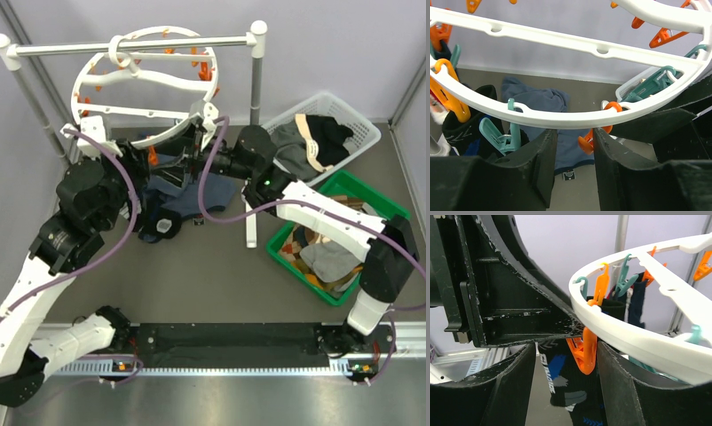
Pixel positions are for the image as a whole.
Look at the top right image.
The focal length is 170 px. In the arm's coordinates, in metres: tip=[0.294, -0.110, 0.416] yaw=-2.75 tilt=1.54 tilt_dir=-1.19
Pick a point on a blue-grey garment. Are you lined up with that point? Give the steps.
Blue-grey garment: at (540, 106)
Going straight down, the gripper lands at: (537, 202)
Error right in the picture: about -0.030 m
Error up in the picture: about 0.254 m
Picture right, in the arm's axes = (cos(yaw), sin(yaw)) = (cos(-2.75), sin(-2.75)) = (-0.924, -0.382)
Picture up, in the arm's axes = (-sin(yaw), cos(yaw)) = (0.382, -0.924)
Move = error right * picture right + error up * picture up = -0.030 * (-0.924, -0.382) + 0.254 * (0.382, -0.924) = (0.125, -0.223) m
New position = tip + move = (0.294, -0.110) + (0.125, -0.223) = (0.419, -0.333) m
Distance to move = sqrt(0.125^2 + (-0.223)^2) = 0.256 m
Lined up (within 0.02 m)? 0.256 >= 0.02, so no
